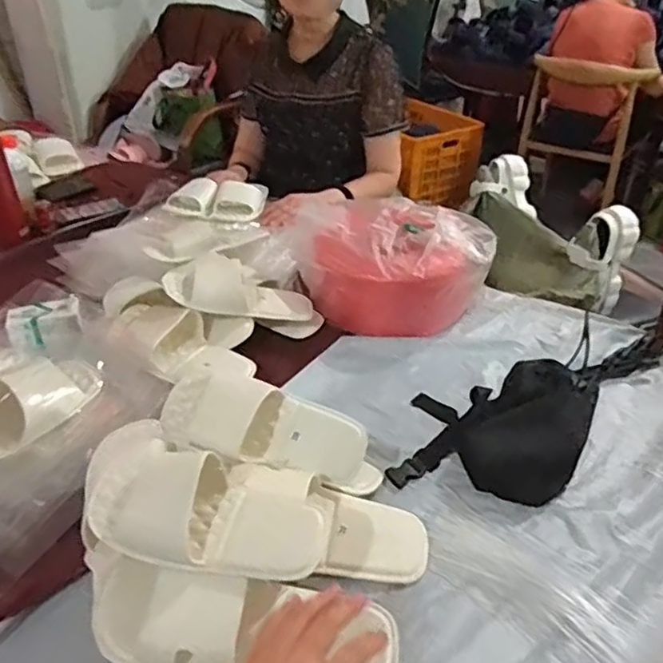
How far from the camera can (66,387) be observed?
33.95 inches

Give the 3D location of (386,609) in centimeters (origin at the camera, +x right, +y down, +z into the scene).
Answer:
(5.3, 27.0, 61.2)

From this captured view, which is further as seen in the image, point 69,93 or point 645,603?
point 69,93

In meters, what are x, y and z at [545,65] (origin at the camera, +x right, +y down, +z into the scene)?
(0.872, -1.088, 2.571)

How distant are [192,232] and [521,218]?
80.6 centimetres

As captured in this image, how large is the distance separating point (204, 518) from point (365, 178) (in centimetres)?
107.5

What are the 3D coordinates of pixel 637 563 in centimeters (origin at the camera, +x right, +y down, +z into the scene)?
(32.1, 24.4, 66.2)

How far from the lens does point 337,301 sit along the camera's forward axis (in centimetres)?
102.6

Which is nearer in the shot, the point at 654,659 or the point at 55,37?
the point at 654,659

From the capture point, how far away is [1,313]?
1040mm

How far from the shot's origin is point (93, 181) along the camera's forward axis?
1.57m

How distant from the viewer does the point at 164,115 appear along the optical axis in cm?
236.4

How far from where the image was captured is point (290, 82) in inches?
58.29

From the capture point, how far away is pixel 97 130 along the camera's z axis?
257.0 centimetres

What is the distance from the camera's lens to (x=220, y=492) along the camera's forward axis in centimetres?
62.8

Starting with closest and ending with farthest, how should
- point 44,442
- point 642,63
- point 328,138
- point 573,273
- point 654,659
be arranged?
point 654,659 < point 44,442 < point 573,273 < point 328,138 < point 642,63

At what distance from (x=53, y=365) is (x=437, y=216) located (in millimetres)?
645

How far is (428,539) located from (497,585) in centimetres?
8.4

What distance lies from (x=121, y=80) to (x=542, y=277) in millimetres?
1878

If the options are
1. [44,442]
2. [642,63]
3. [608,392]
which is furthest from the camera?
[642,63]

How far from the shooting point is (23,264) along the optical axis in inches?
49.15

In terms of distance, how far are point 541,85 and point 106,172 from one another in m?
1.90

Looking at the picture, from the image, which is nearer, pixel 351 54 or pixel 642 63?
pixel 351 54
